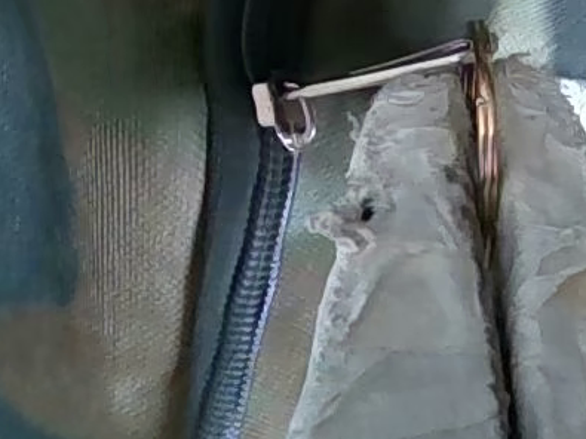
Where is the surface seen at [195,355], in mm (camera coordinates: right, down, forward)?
(-16, 23, 166)

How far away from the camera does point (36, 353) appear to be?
0.19 m

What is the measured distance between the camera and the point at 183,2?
0.474ft

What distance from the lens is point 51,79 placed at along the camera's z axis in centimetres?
16.6

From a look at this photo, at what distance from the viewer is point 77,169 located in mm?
168

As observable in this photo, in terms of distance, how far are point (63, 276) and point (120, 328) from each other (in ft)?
0.05

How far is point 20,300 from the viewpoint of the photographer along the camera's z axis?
0.19 m

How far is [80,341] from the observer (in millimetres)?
184

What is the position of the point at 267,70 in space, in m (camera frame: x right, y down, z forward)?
(-0.003, -0.022, 0.139)

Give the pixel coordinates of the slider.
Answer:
(284, 107)

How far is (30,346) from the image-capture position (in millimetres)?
195

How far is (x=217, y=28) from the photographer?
0.464ft
